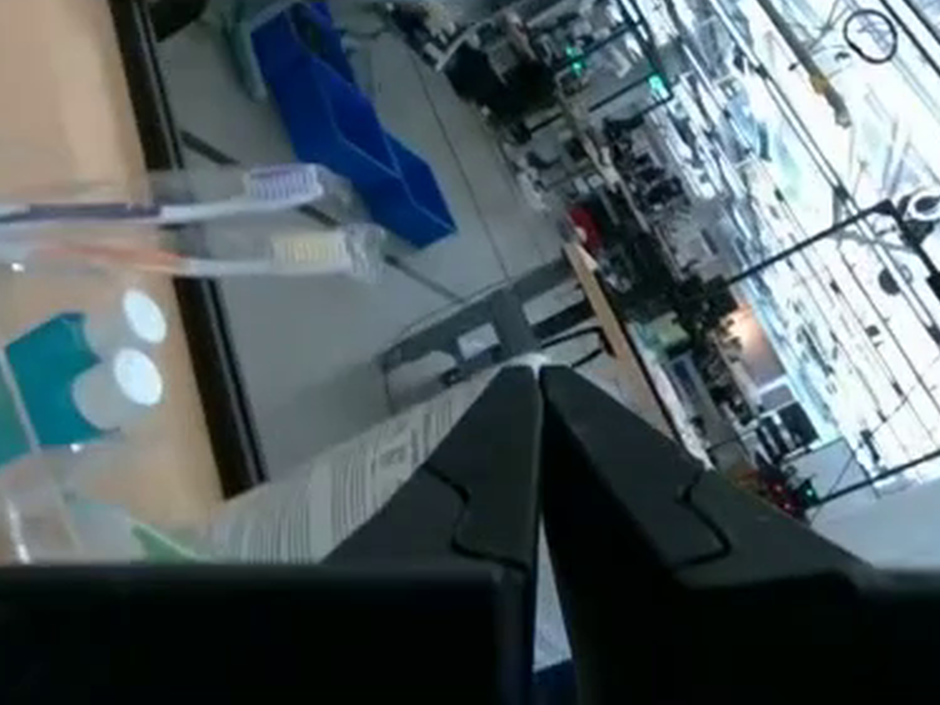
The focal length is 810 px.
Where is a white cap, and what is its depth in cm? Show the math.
Position in the image: (119, 387)
Endpoints: (101, 364), (137, 418)
Apparent size = √((137 − 101)² + (418 − 364)²) = 65 px
True size ≈ 2.2 cm
Depth = focal length × true size / apparent size = 810 × 2.2 / 65 = 27.4 cm
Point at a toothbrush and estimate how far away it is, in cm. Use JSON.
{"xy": [282, 186], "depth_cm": 33.1}
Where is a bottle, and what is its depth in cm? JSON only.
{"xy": [63, 344], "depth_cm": 29.6}
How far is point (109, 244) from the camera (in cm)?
31.7
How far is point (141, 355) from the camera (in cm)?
29.0
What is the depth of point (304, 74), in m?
3.056
